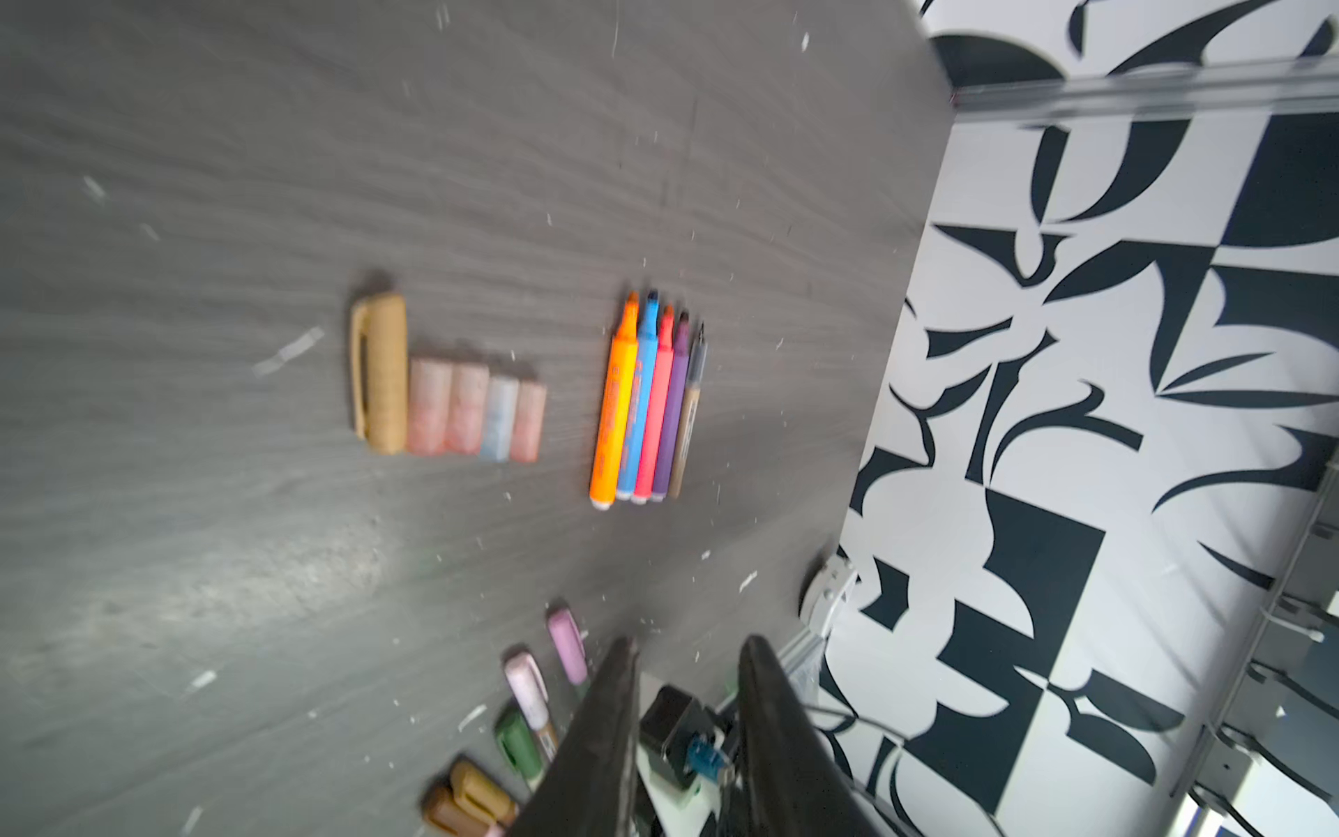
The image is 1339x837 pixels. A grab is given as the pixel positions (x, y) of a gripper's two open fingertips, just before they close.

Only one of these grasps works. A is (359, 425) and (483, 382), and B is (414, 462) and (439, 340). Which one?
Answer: B

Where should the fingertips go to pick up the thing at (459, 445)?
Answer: [[430, 472], [468, 336]]

